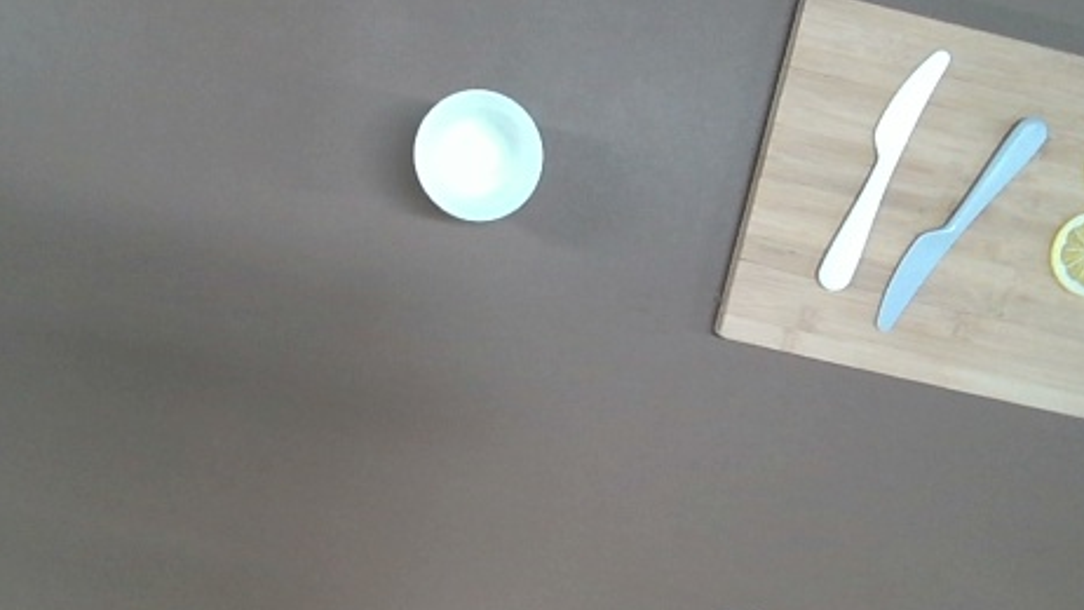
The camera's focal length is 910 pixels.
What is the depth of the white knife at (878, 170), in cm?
60.8
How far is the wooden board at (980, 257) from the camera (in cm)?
61.8
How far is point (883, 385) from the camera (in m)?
0.645
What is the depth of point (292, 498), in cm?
64.4
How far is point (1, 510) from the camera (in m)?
0.639
